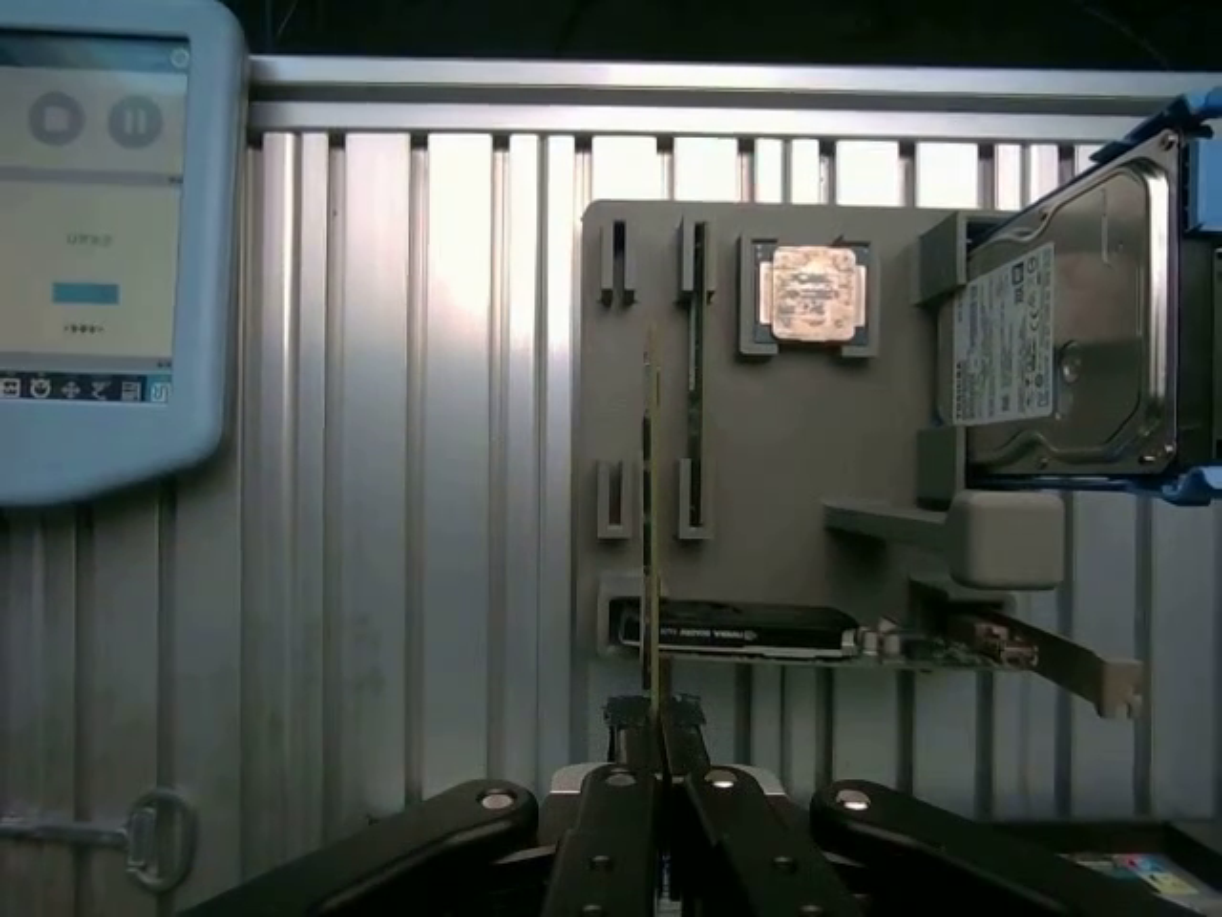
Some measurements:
Prompt: Depth to the processor chip at (816,277), please. Use centimeters.
Response: 34.4 cm, roughly.

Prompt: Give your best guess for how wide the processor chip at (816,277) is. Use centimeters.
Response: Probably around 4.3 cm.

